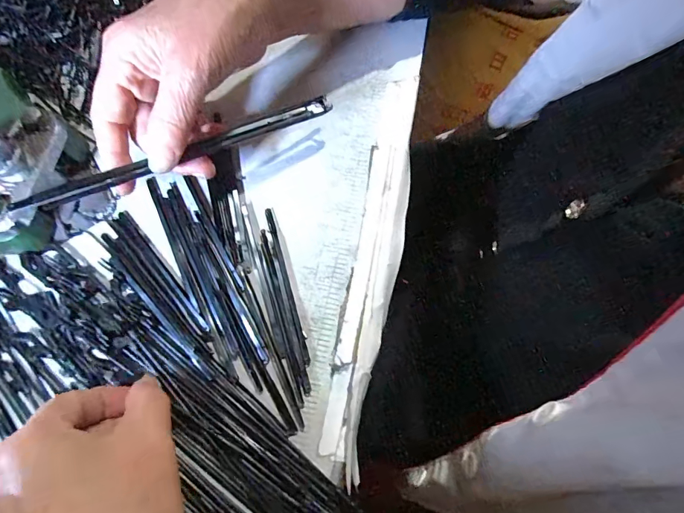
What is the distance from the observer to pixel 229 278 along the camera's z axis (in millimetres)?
259

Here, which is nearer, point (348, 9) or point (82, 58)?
point (348, 9)

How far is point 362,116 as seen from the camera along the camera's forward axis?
292mm

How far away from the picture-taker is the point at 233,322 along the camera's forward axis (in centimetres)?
25.2

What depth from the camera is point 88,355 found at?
0.799ft

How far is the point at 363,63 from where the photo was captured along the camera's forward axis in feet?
1.009

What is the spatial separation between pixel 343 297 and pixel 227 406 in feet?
0.297

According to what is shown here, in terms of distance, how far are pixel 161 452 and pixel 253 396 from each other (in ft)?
0.244

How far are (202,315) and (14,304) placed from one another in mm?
116

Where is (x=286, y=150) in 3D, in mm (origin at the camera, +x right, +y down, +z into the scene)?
(-38, -72, 285)

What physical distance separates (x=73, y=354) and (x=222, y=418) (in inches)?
3.79

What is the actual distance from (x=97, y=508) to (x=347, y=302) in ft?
0.490

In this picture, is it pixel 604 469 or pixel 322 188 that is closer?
pixel 604 469

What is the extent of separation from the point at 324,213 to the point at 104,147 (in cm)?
13.3

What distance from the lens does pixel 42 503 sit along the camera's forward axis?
0.143m

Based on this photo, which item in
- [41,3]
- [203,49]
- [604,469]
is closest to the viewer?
[604,469]

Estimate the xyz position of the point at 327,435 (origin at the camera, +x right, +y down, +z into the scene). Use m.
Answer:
(-0.008, 0.098, 0.233)

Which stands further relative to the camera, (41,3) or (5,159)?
(41,3)

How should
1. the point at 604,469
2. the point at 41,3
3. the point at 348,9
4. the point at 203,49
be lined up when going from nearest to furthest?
the point at 604,469 < the point at 203,49 < the point at 348,9 < the point at 41,3

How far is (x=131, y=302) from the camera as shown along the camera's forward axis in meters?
0.251

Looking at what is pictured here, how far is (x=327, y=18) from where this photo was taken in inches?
10.60

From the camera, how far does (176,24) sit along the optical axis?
0.211 m

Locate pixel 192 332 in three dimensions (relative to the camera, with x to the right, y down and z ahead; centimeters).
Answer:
(-8.8, 4.5, 24.7)
